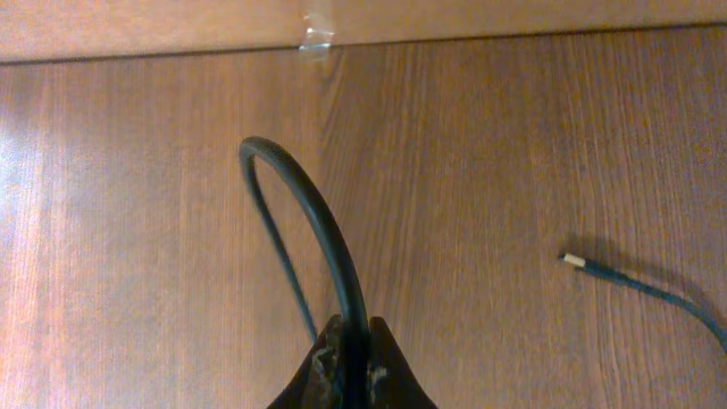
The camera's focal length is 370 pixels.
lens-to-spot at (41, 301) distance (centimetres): 25.4
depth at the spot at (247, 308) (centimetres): 25.0
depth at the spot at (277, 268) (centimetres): 25.2
